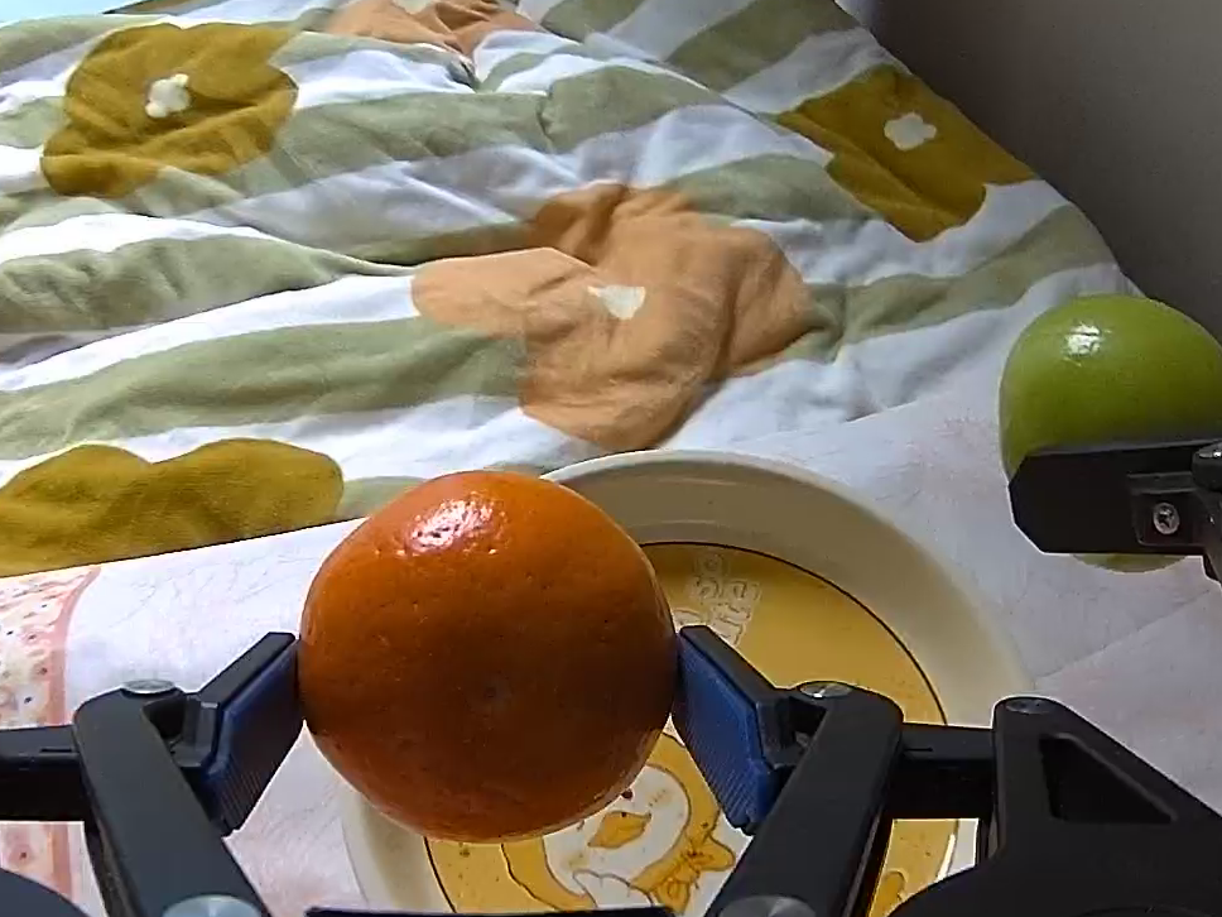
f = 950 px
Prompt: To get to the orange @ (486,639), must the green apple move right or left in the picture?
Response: left

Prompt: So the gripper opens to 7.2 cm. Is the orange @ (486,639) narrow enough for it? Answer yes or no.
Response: Yes

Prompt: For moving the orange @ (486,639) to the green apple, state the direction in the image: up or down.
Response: up

